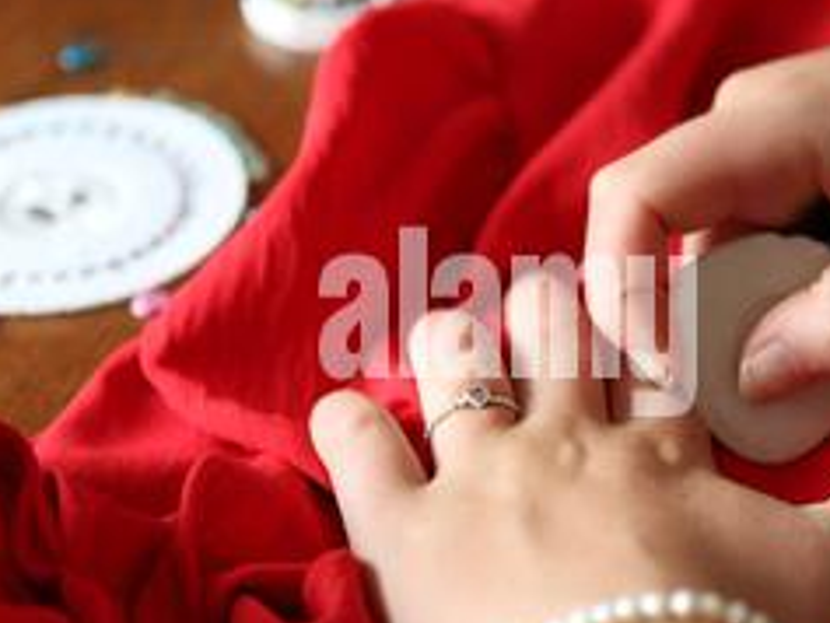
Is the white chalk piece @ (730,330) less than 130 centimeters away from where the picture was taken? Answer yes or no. yes
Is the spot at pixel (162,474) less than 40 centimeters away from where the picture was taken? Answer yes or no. no
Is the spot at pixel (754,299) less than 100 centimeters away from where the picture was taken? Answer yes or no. yes
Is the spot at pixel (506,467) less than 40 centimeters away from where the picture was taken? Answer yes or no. no
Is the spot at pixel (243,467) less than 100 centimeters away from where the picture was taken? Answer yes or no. yes
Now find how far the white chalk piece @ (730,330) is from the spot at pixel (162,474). 12.2 centimeters
